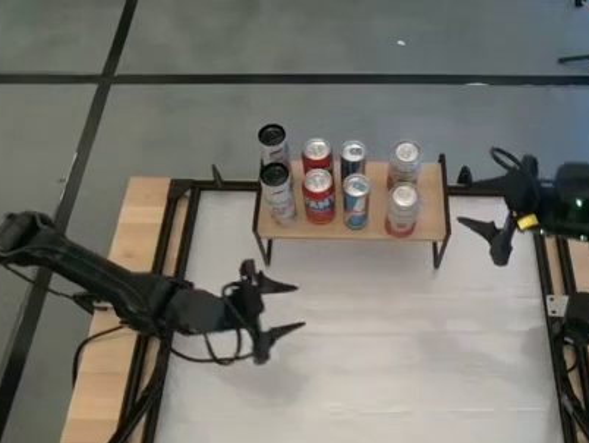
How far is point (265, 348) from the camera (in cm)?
77.3
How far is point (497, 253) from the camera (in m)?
0.706
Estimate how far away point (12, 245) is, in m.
0.725
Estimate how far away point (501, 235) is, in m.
0.710
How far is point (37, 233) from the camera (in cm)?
75.2
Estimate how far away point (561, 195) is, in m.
0.638
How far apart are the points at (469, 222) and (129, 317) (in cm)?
65.4
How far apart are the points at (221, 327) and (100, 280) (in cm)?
19.8
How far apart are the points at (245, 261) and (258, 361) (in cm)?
17.5
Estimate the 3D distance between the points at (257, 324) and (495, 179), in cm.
47.3
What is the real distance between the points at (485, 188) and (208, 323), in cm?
50.2
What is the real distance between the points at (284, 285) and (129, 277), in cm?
25.6
